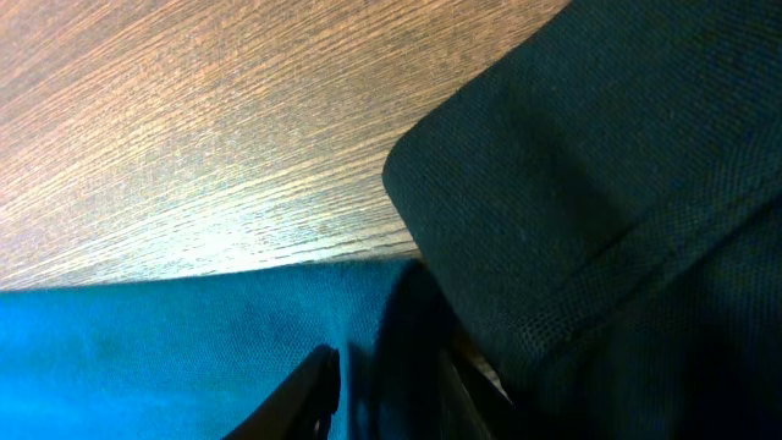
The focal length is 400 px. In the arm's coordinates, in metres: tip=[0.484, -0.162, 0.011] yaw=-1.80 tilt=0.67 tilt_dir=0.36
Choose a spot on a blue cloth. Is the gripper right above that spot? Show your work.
Blue cloth: at (148, 359)
Going straight down, the gripper lands at: (397, 358)
Gap right in the picture ≈ -0.114 m
Gap up in the picture ≈ -0.015 m
Picture right, in the arm's axes = (cos(yaw), sin(yaw)) = (cos(-1.80), sin(-1.80)) = (-0.227, -0.974)
Picture up, in the arm's axes = (-sin(yaw), cos(yaw)) = (0.974, -0.227)
Move = gap right × picture right + gap up × picture up = -0.114 × (-0.227, -0.974) + (-0.015) × (0.974, -0.227) = (0.011, 0.114) m
New position = tip + move = (0.484, -0.162) + (0.011, 0.114) = (0.495, -0.048) m
Distance to move = √(0.011² + 0.114²) = 0.115 m
Lined up (within 0.02 m)? 0.115 ≥ 0.02, so no
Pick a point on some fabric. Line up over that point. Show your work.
Fabric: at (582, 181)
Going straight down, the gripper lands at: (397, 358)
Gap right in the picture ≈ 0.045 m
Gap up in the picture ≈ 0.042 m
Picture right, in the arm's axes = (cos(yaw), sin(yaw)) = (cos(-1.80), sin(-1.80)) = (-0.227, -0.974)
Picture up, in the arm's axes = (-sin(yaw), cos(yaw)) = (0.974, -0.227)
Move = gap right × picture right + gap up × picture up = 0.045 × (-0.227, -0.974) + 0.042 × (0.974, -0.227) = (0.031, -0.053) m
New position = tip + move = (0.484, -0.162) + (0.031, -0.053) = (0.515, -0.215) m
Distance to move = √(0.031² + (-0.053)²) = 0.061 m
Already lined up (within 0.02 m)? 0.061 ≥ 0.02, so no
